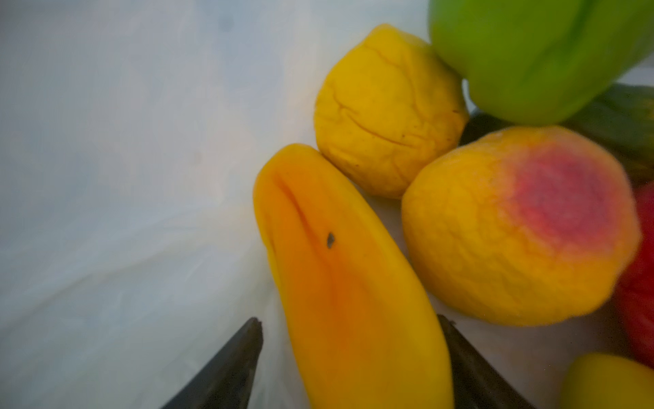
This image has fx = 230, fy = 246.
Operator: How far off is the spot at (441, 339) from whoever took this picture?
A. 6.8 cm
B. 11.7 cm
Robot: A
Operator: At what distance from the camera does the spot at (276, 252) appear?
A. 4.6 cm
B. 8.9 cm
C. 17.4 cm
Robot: B
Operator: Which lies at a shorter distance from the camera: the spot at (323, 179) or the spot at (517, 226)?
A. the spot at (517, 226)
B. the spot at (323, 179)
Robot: A
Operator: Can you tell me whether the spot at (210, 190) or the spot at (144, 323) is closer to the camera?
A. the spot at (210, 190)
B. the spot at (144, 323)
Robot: B
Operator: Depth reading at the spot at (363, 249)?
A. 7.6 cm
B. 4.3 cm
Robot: A
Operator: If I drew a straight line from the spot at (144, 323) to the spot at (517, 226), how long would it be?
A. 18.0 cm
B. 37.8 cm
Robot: A
